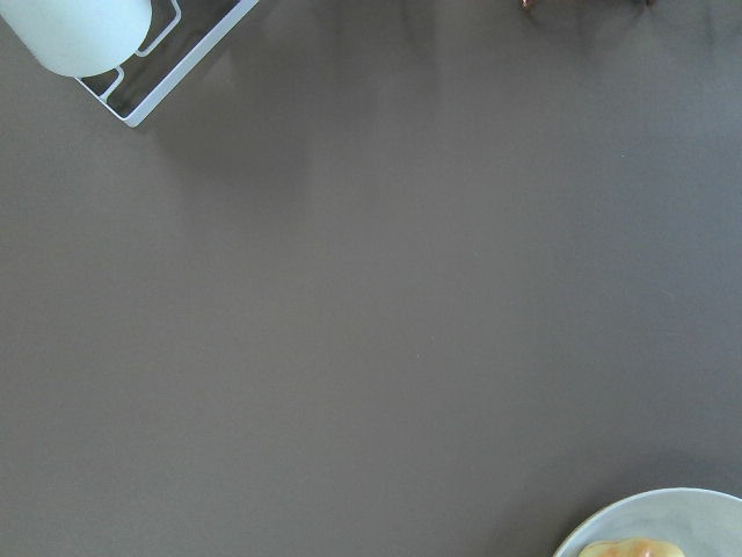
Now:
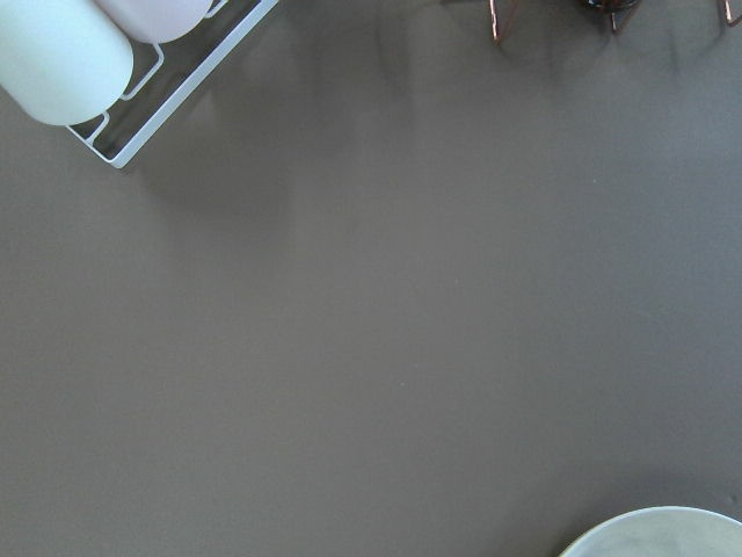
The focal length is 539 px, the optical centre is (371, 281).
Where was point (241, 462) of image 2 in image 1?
[252, 430]
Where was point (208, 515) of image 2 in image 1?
[216, 482]
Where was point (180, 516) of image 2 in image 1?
[188, 483]
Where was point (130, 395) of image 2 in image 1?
[140, 358]
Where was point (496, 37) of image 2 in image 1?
[525, 4]
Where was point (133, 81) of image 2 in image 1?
[150, 37]
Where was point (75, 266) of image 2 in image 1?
[86, 226]
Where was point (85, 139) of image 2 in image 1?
[98, 95]
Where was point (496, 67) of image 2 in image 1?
[525, 35]
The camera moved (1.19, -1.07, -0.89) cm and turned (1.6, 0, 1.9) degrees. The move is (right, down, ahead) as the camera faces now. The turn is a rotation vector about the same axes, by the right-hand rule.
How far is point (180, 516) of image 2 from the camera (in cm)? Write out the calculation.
Match in image 1: (188, 483)
Lens distortion: small
Corrected for the turn = (188, 483) rotated by (-1.6, 0, -1.9) degrees = (193, 506)
Disparity in x = 193 − 180 = 13 px
Pixels from centre = 193 − 371 = -178 px
Depth = (focal length × move right − pixels from centre × move ahead) / disparity = (539 × 1.19 − (-178) × (-0.89)) / 13 = (641.41 − 158.42) / 13 = 482.99 / 13 = 37.2 cm
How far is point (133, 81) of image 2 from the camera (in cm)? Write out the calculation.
Match in image 1: (150, 37)
Lens distortion: small
Corrected for the turn = (150, 37) rotated by (-1.6, 0, -1.9) degrees = (145, 62)
Disparity in y = 62 − 81 = -19 px
Pixels from centre = 62 − 281 = -219 px
Depth = (focal length × move down − pixels from centre × move ahead) / disparity = (539 × (-1.07) − (-219) × (-0.89)) / (-19) = (-576.73 − 194.91) / (-19) = -771.64 / (-19) = 40.6 cm
